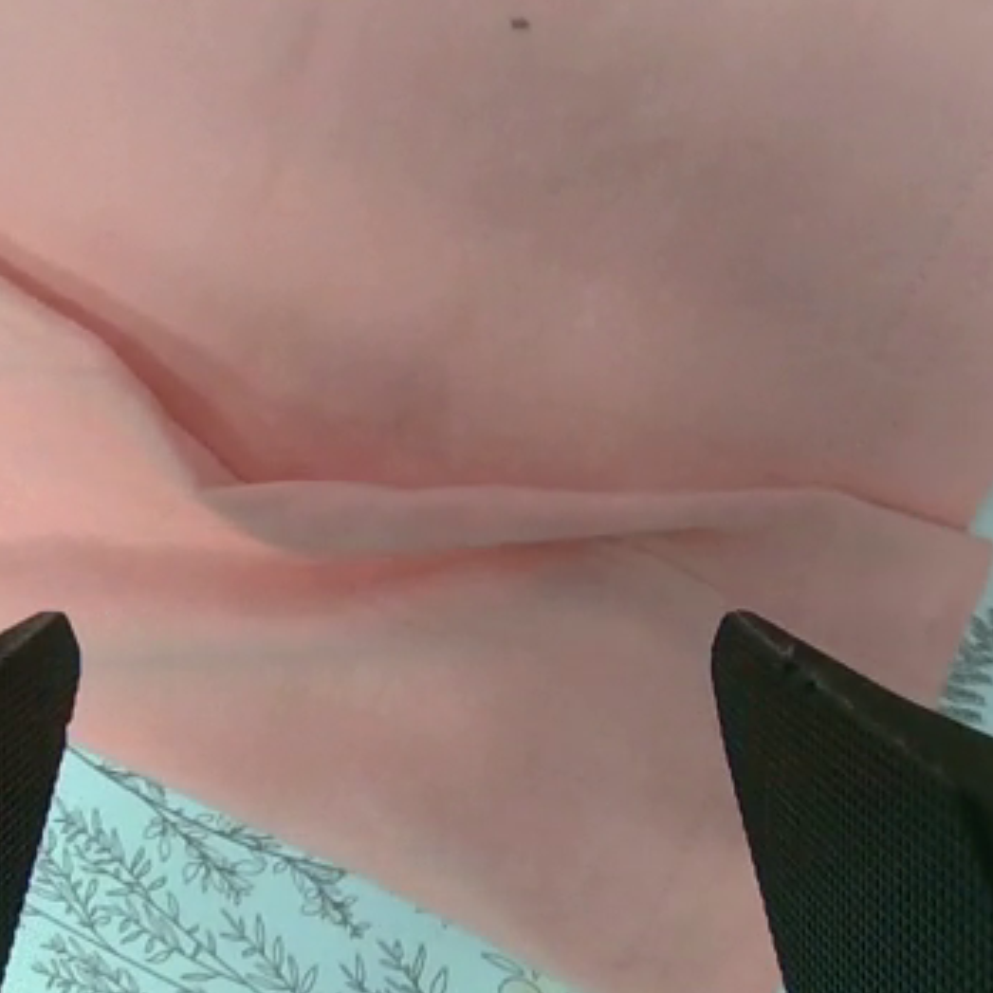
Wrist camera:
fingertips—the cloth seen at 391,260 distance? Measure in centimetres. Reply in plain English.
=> Close to 7 cm.
